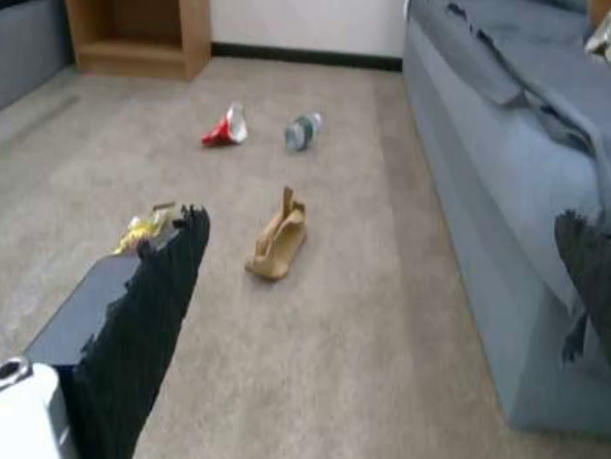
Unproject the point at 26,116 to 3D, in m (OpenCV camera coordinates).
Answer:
(-0.784, -0.240, 1.299)

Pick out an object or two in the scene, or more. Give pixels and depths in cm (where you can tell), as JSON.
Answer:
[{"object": "small clear bottle", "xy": [303, 132]}, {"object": "yellow-brown snack wrapper", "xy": [142, 230]}, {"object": "red-white wrapper", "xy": [224, 128], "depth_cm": 117.3}, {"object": "crumpled brown paper bag", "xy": [279, 238], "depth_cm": 78.6}]

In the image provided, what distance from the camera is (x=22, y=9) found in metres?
1.415

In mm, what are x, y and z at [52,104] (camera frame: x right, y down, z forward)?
(-759, -284, 1378)

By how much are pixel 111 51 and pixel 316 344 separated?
1329 millimetres

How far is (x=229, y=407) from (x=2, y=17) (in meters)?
1.261

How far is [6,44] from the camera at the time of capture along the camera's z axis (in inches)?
52.65

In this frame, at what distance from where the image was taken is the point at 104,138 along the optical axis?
3.927 ft

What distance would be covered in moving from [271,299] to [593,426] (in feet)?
1.604

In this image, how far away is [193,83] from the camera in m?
1.588

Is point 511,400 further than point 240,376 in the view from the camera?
No

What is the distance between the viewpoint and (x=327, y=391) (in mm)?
590

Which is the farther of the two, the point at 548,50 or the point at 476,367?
the point at 548,50

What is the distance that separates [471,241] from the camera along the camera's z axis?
71.0 cm

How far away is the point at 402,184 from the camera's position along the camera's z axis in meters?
1.047

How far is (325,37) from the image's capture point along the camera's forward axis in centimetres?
180.9

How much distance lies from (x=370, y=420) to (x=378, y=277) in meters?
0.257

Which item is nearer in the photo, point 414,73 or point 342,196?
point 342,196
